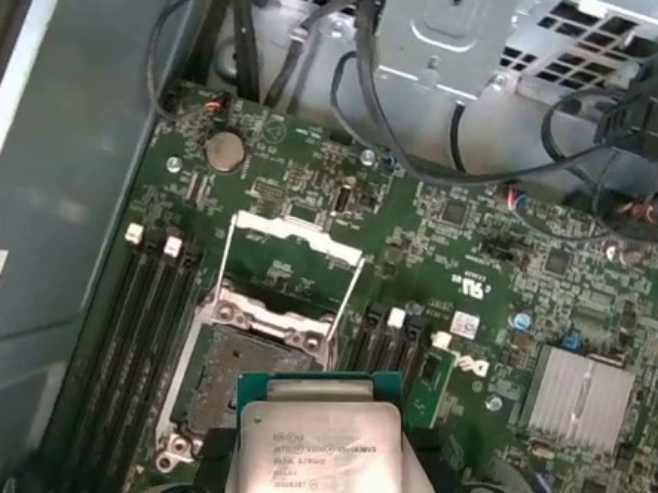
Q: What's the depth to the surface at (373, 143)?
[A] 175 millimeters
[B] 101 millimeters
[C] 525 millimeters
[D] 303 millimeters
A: [D] 303 millimeters
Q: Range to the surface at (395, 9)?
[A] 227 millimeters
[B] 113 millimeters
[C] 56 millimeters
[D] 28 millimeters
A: [A] 227 millimeters
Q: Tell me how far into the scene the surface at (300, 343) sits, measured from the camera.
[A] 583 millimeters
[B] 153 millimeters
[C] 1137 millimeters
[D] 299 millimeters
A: [D] 299 millimeters
